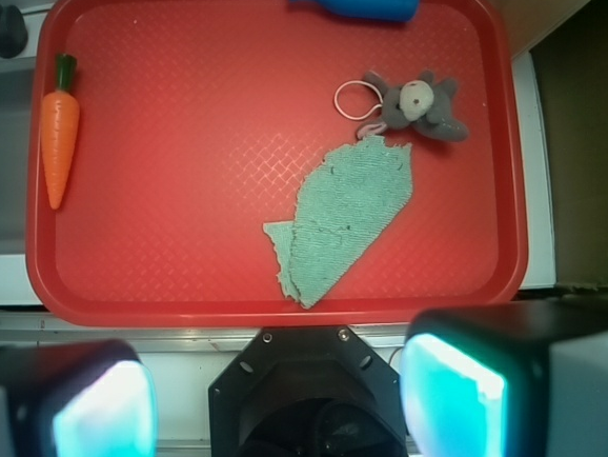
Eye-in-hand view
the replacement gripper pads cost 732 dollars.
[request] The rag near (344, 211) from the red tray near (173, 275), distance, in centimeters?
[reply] 15.4
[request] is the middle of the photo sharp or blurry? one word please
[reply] sharp
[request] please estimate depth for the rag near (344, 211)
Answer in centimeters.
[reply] 29.4
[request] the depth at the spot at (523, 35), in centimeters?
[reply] 29.1
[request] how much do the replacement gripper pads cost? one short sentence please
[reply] they cost 732 dollars.
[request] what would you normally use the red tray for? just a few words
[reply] carrying food or other items
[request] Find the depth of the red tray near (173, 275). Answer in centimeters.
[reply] 28.4
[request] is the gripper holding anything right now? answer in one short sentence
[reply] no, the gripper isn't holding anything.
